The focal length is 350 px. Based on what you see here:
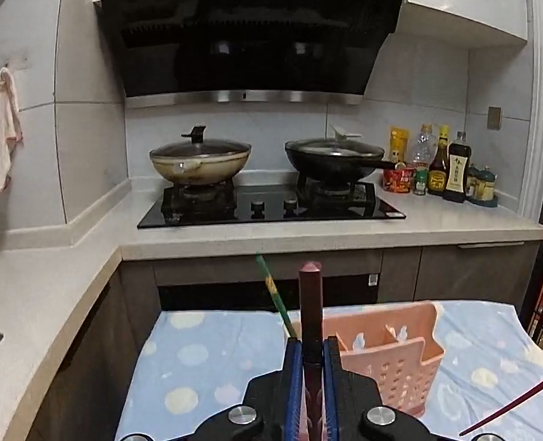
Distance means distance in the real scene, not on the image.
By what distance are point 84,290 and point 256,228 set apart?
453mm

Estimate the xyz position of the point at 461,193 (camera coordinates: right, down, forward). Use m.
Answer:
(0.702, -0.113, 1.179)

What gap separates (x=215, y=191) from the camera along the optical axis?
1102mm

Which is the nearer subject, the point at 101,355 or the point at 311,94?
the point at 101,355

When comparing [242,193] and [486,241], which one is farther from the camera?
[242,193]

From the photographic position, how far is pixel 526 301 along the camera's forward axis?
1.04 meters

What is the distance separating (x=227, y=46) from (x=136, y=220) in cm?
63.7

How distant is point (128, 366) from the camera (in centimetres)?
79.4

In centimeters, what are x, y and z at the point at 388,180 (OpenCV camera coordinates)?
(44.3, -16.1, 129.8)

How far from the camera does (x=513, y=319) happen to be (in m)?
0.57

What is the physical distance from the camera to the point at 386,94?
134.3cm

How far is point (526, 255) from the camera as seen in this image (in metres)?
0.97

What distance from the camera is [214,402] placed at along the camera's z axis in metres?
0.42

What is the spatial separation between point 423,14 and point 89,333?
50.94 inches

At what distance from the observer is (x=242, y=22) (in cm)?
95.0

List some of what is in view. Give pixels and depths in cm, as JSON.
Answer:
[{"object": "dark maroon chopstick", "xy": [311, 296], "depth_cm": 10.6}, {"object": "stove", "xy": [271, 210], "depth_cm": 103.1}, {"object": "green chopstick", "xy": [274, 293], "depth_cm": 34.9}, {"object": "pink perforated utensil holder", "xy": [390, 359], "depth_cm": 32.0}, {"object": "blue dotted cloth", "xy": [196, 376], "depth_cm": 46.3}]

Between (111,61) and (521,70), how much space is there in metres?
1.46
